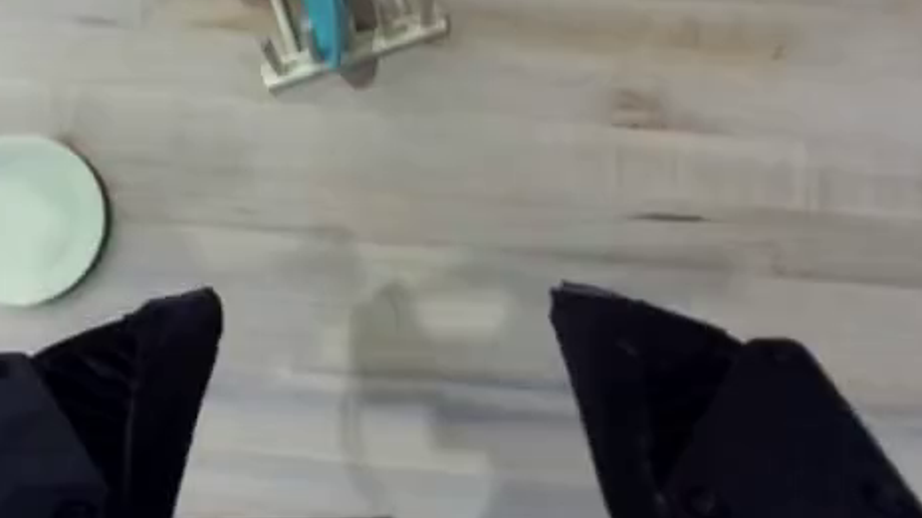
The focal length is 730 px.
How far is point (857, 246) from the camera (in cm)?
47.2
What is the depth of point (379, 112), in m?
0.488
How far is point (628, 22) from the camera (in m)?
0.487
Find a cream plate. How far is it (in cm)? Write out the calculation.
Pixel: (20, 208)
Edges: (20, 136), (20, 305)
Span in the image = 305 - 136 = 169 px
Physical span ≈ 11.5 cm
Distance from the camera = focal length · physical span / span in the image = 730 · 11.5 / 169 = 49.7 cm
